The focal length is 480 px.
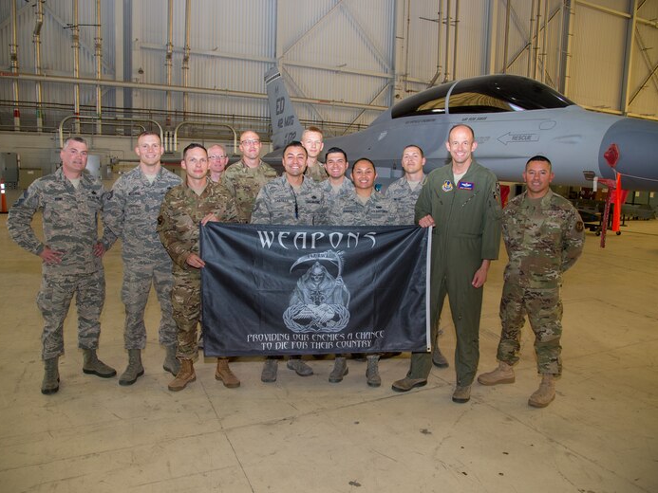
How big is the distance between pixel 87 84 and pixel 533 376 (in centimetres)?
1900

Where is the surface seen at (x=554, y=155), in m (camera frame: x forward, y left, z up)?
(6.75, -3.14, 1.27)

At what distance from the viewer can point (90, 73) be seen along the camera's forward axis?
18433mm

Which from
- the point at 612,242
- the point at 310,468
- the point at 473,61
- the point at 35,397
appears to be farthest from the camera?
the point at 473,61

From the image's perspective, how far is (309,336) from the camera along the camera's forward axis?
12.0 ft

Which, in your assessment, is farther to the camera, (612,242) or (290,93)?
(290,93)

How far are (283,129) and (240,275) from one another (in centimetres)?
1074

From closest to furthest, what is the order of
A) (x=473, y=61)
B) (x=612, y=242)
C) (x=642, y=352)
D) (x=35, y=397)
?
(x=35, y=397) < (x=642, y=352) < (x=612, y=242) < (x=473, y=61)

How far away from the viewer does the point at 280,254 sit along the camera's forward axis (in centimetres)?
365

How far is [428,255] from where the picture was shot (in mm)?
3810

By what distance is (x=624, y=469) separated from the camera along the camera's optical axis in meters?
2.85

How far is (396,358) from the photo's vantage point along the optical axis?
15.5 feet

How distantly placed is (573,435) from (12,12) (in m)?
21.7

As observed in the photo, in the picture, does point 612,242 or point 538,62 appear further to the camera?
point 538,62

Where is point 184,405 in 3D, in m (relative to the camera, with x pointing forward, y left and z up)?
(3.54, 1.07, -1.18)

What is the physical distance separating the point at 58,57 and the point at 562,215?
20.1m

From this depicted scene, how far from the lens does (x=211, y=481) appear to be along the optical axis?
103 inches

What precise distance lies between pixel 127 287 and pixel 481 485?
9.74 ft

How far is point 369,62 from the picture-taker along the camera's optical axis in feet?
71.4

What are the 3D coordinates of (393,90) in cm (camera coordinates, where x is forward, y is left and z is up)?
(2187, -292, 708)

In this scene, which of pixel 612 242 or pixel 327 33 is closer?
pixel 612 242

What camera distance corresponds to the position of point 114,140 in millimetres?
17851

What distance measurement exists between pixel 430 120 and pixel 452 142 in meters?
4.38
